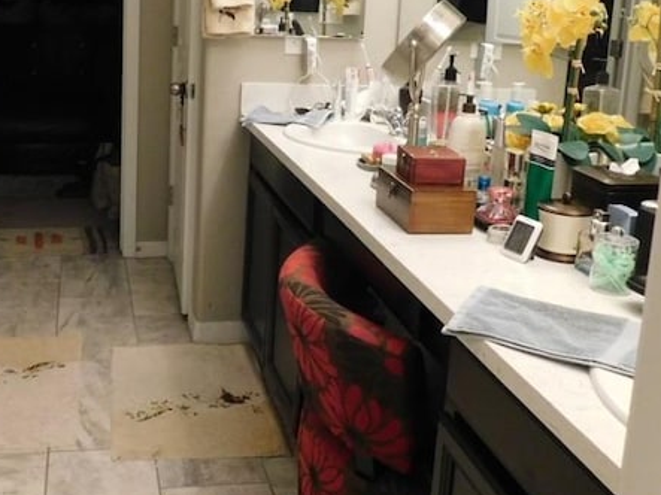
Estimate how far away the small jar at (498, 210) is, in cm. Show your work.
Edge pixels: (496, 186), (496, 226)
Actual size ≈ 8.3 cm
Apparent size = 226 - 186 = 40 px
Focal length ≈ 830 px
Distance = focal length · actual size / apparent size = 830 · 8.3 / 40 = 172.2 cm
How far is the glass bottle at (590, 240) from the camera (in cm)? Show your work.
Edge pixels: (601, 210), (578, 271)
Actual size ≈ 11.8 cm
Apparent size = √((601 - 578)² + (271 - 210)²) = 65 px
Distance = focal length · actual size / apparent size = 830 · 11.8 / 65 = 150.7 cm
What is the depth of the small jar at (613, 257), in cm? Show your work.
Edge pixels: (618, 227), (607, 293)
Actual size ≈ 11.3 cm
Apparent size = √((618 - 607)² + (293 - 227)²) = 67 px
Distance = focal length · actual size / apparent size = 830 · 11.3 / 67 = 140.0 cm
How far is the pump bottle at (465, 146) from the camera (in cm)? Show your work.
Edge pixels: (471, 95), (465, 187)
Actual size ≈ 21.5 cm
Apparent size = √((471 - 465)² + (187 - 95)²) = 92 px
Distance = focal length · actual size / apparent size = 830 · 21.5 / 92 = 194.0 cm
